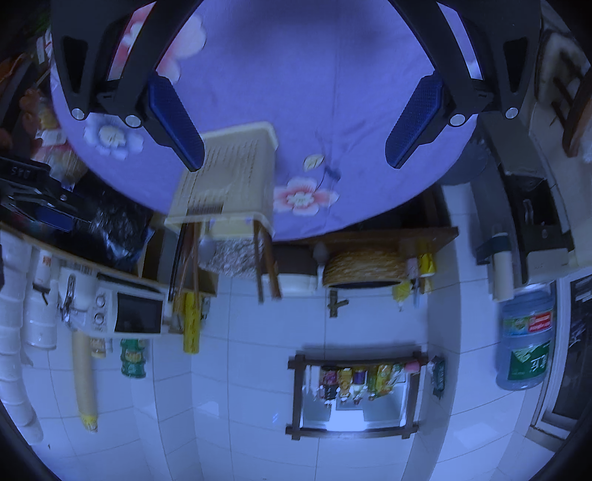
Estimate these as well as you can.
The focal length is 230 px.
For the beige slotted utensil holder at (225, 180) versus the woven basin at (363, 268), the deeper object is the woven basin.
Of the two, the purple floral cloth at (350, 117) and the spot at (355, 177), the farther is the spot at (355, 177).
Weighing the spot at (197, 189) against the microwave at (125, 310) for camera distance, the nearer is the spot at (197, 189).
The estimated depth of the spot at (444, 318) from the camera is 83.5 cm.
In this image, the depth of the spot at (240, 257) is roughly 92.4 cm.
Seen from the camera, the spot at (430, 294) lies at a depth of 104.6 cm.
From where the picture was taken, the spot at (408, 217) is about 102.4 cm away.
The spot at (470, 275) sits 72.1 cm from the camera.
